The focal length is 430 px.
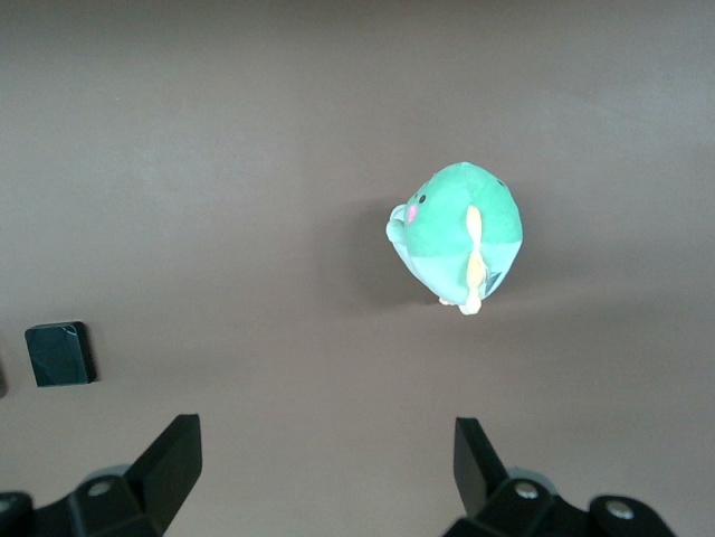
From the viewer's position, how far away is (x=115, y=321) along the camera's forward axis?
22.51 inches

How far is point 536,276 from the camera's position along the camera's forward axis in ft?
1.76

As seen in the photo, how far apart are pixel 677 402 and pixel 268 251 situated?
0.56 metres

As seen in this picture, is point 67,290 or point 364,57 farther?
point 67,290

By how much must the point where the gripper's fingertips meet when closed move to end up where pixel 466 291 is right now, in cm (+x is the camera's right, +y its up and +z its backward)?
(10.2, 4.2, -20.8)

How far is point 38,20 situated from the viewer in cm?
51.4

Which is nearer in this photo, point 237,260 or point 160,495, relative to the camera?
point 160,495

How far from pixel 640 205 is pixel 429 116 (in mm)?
277

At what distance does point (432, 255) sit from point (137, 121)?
0.41 metres

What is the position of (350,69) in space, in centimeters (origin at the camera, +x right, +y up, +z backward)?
(-1.2, 23.6, -50.8)

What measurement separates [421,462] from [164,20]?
0.65m

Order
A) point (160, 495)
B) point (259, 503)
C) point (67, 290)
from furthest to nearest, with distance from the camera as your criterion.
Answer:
point (259, 503), point (67, 290), point (160, 495)

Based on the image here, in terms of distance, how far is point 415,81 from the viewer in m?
0.51

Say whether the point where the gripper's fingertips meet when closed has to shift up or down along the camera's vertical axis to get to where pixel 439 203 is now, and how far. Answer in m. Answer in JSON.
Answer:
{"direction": "up", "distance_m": 0.117}

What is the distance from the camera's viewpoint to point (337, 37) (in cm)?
50.3

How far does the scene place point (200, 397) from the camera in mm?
584

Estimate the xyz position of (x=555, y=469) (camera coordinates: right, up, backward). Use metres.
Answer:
(0.263, -0.268, -0.577)

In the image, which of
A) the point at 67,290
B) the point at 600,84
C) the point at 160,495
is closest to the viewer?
the point at 160,495

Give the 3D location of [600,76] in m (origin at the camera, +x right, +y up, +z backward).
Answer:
(0.279, 0.225, -0.497)

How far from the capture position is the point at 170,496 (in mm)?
127

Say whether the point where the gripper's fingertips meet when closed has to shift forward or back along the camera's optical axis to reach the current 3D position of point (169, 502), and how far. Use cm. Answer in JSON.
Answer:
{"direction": "back", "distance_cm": 3.7}

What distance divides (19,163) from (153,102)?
0.19m

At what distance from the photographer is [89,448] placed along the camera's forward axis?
23.80 inches

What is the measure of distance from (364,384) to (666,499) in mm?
436

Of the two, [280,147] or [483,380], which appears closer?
[280,147]

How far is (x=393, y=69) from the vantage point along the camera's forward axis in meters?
0.51

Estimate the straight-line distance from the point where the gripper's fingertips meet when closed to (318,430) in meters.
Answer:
0.45
